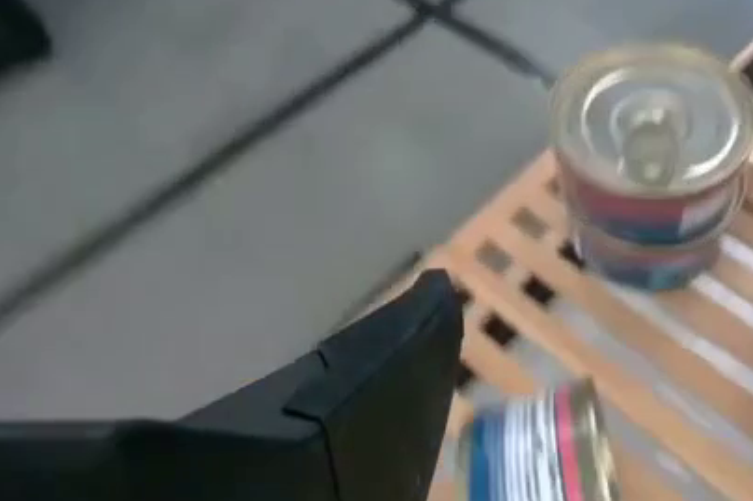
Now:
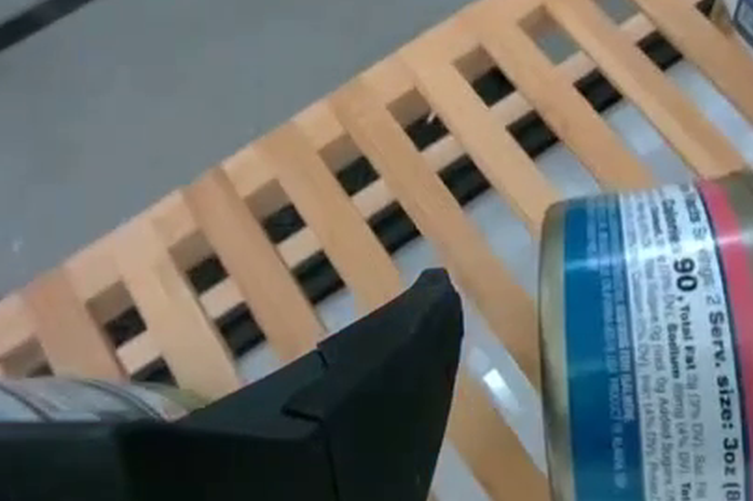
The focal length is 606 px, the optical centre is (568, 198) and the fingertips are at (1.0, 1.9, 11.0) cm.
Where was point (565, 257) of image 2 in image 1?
[471, 454]
